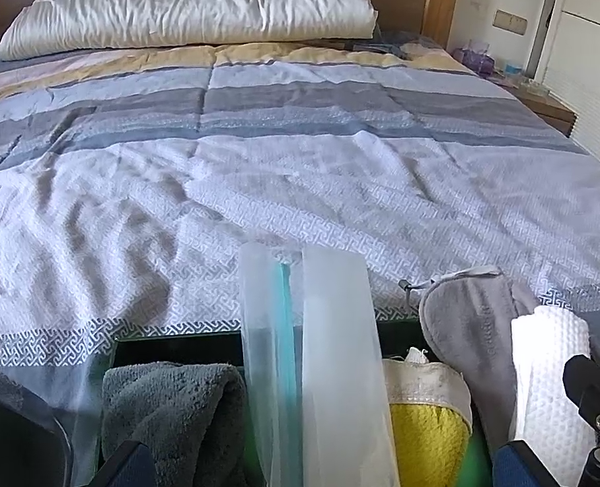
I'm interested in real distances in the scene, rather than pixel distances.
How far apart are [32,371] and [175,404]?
15.0cm

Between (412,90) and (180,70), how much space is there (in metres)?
0.47

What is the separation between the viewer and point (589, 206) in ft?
1.43

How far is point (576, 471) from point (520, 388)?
53 millimetres

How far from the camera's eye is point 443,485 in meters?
0.14

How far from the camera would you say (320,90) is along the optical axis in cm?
67.2

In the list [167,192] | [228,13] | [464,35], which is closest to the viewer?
[167,192]

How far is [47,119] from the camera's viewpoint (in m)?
0.61

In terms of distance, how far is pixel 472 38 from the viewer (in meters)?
1.47

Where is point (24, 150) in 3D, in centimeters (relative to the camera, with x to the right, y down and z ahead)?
(-40.0, -16.2, 50.7)

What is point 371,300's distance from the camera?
0.22 meters

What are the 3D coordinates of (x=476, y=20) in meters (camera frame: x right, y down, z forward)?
(0.675, -0.958, 1.416)

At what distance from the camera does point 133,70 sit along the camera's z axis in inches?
33.13

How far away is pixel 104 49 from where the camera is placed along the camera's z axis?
3.093 ft

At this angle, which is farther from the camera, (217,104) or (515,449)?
(217,104)

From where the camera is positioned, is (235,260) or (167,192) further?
(167,192)

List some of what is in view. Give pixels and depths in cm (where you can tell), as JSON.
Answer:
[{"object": "bed", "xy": [317, 162], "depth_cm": 43.6}, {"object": "yellow cloth", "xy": [432, 479], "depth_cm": 14.3}, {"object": "dark grey towel", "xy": [178, 479], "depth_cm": 12.3}, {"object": "clear zip bag", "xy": [330, 479]}]

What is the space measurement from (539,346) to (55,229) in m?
0.38
